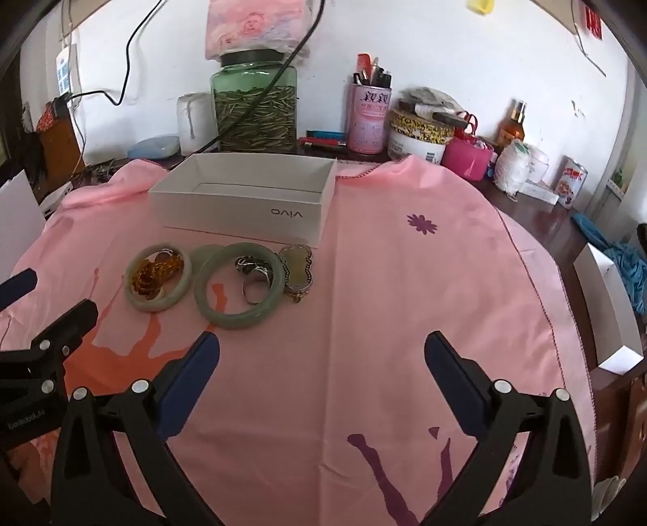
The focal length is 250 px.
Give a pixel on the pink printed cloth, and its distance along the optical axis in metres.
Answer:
[384, 283], 0.193 metres

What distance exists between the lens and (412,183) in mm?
302

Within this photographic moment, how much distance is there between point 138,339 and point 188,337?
47 millimetres

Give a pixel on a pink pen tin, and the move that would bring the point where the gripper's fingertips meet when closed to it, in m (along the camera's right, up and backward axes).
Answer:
[369,117], offset (0.074, 0.266, -0.206)

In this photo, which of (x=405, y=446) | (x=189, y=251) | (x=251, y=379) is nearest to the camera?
(x=405, y=446)

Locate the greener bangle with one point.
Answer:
(239, 285)

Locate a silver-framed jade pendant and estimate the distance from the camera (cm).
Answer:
(298, 271), 19.4 cm

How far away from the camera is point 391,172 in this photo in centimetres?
29.8

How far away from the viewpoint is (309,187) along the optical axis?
0.910 feet

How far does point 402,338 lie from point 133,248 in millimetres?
276

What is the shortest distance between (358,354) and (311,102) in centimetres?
41.5

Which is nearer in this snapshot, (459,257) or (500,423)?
(500,423)

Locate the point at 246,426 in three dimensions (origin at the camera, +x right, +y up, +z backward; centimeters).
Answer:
(-4.4, -9.5, -11.8)

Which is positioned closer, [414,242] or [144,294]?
[144,294]

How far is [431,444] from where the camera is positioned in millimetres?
109

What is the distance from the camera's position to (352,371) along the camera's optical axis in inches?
5.74

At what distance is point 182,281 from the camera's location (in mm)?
178

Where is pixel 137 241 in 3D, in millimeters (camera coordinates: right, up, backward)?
(-205, 26, -222)

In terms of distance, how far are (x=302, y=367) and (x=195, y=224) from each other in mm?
178

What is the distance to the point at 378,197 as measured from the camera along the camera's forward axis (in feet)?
0.909

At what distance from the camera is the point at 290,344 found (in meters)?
0.158
